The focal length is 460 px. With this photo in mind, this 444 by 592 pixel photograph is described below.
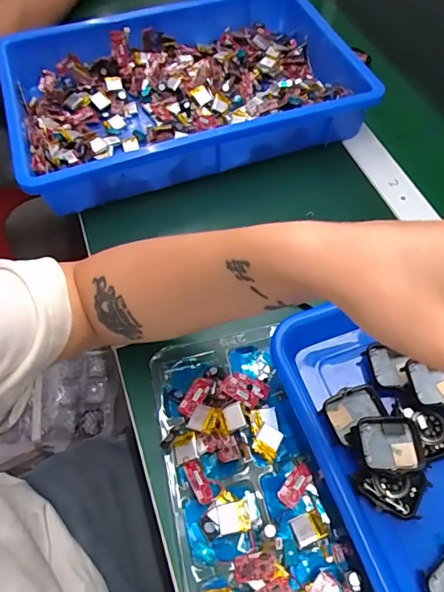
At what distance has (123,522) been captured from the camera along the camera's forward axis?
1.599 feet

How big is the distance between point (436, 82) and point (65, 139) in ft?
4.560

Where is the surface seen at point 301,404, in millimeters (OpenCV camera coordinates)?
(57, 78, 330)

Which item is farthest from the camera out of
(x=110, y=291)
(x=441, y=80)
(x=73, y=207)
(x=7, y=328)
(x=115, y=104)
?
(x=441, y=80)

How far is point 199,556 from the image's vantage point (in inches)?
11.91

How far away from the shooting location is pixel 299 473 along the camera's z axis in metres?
0.321

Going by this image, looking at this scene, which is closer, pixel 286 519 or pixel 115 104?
pixel 286 519

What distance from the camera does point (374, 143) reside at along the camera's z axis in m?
0.511

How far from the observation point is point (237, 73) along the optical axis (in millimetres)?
539

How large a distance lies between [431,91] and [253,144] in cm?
133.4

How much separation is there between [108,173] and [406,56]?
136.9 centimetres

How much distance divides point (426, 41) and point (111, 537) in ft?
5.091

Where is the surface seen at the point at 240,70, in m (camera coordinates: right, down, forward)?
(0.022, -0.268, 0.541)

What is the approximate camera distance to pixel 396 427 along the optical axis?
31.3cm

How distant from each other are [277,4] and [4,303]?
0.522 m

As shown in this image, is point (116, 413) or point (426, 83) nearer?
point (116, 413)

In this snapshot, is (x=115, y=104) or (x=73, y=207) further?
(x=115, y=104)

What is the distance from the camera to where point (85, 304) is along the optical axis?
0.317 m

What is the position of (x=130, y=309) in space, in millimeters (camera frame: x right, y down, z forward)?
(-58, 8, 297)

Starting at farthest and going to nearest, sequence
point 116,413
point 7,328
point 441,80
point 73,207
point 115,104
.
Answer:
point 441,80
point 116,413
point 115,104
point 73,207
point 7,328

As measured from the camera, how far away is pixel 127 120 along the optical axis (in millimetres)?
543

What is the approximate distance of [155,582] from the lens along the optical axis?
0.473 metres

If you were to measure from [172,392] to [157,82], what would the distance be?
37.1 centimetres
